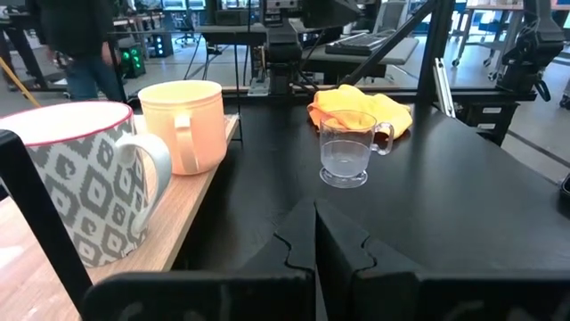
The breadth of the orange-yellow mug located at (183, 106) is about 7.7 cm.
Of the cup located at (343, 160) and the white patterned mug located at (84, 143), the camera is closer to the white patterned mug.
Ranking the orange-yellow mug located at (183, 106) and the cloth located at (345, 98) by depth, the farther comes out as the cloth.
